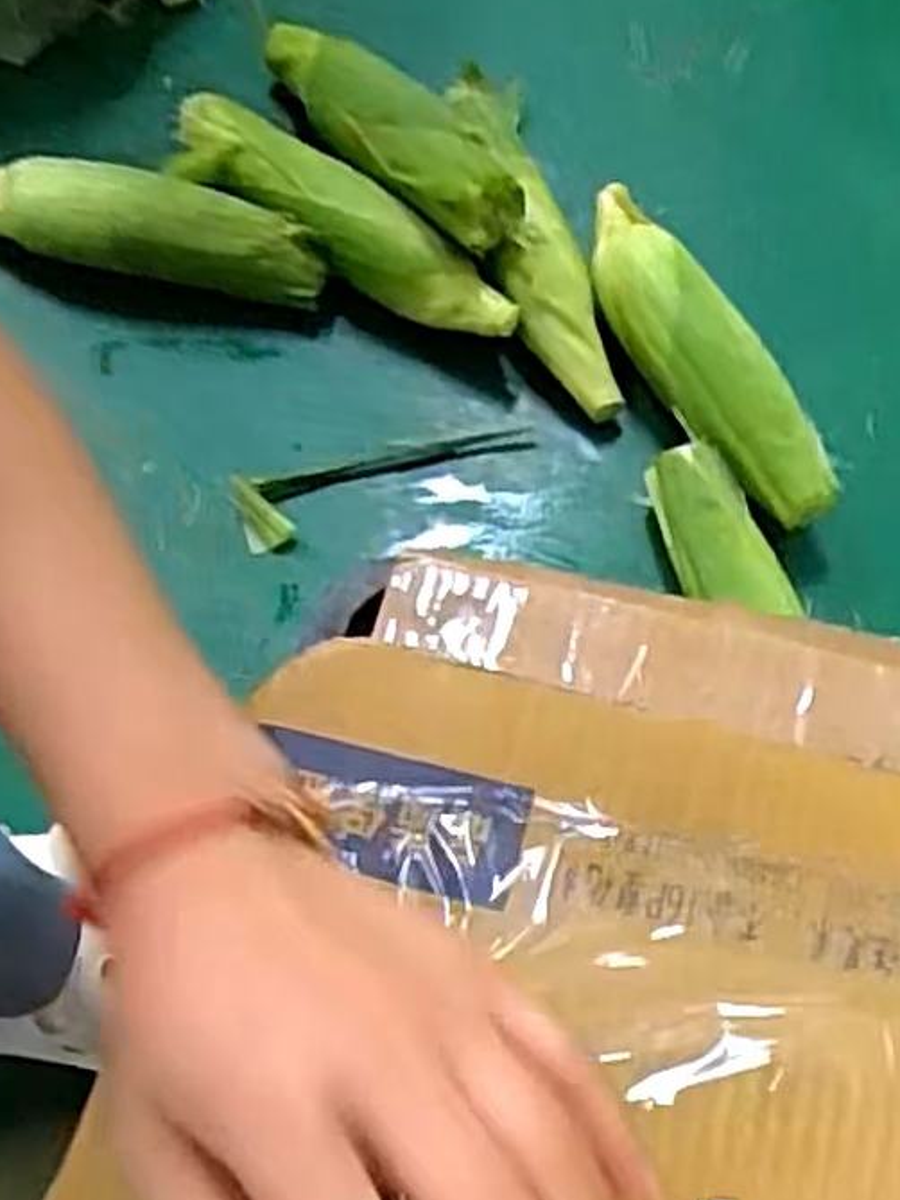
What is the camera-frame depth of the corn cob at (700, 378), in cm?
70.3
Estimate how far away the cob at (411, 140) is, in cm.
74.8
